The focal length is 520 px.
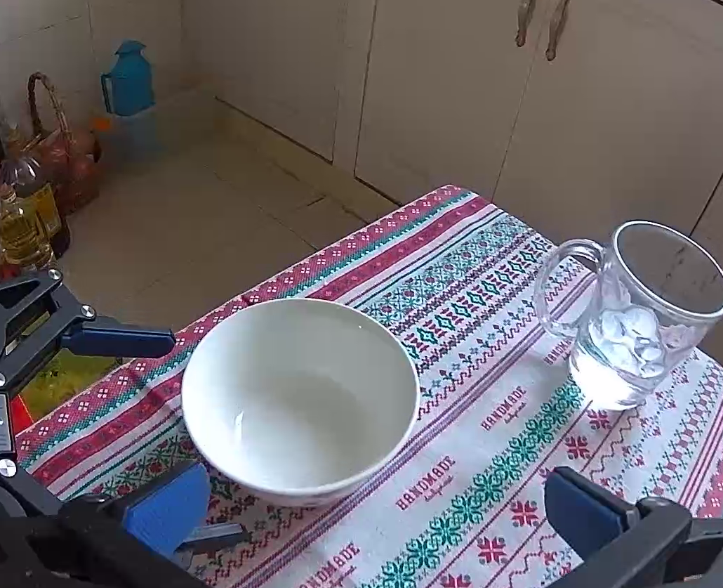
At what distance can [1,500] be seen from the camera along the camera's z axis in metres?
0.136

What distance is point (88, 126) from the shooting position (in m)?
1.297

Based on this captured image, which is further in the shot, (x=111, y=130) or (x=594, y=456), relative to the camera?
(x=111, y=130)

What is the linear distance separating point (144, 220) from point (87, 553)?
4.381ft

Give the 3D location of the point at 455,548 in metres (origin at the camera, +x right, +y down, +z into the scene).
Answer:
(0.046, 0.124, 0.233)

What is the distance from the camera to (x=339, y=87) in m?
1.186

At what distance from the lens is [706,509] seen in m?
0.249

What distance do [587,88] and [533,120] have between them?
127 mm

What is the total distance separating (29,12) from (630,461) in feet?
5.451

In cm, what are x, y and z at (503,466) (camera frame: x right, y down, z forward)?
(7.7, 9.3, 26.7)

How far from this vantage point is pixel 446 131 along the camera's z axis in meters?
1.028

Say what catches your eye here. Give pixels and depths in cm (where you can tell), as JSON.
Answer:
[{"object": "glass mug", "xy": [643, 315]}, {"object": "white bowl", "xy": [302, 400], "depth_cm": 28.2}]

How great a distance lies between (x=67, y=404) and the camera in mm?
273

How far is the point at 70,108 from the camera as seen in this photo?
1365 millimetres

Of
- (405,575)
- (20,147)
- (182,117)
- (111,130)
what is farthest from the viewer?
(182,117)

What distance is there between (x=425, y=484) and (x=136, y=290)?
101.7 centimetres

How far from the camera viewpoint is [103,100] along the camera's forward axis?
140.1cm

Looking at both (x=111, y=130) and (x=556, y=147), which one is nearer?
(x=556, y=147)
